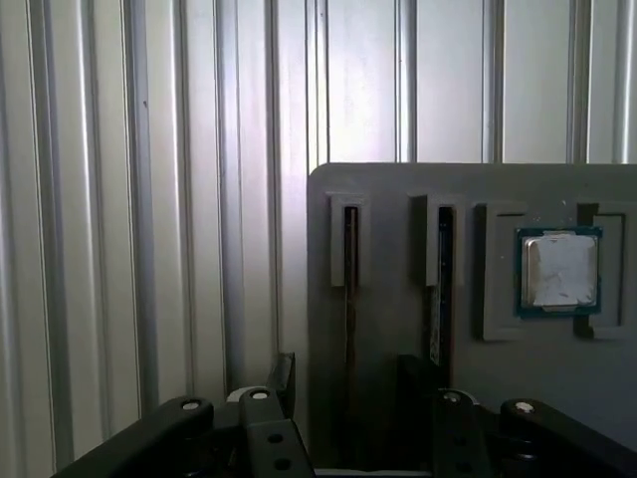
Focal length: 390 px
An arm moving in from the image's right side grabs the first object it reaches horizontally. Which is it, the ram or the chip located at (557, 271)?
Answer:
the chip
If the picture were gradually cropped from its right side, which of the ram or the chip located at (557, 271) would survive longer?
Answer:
the ram
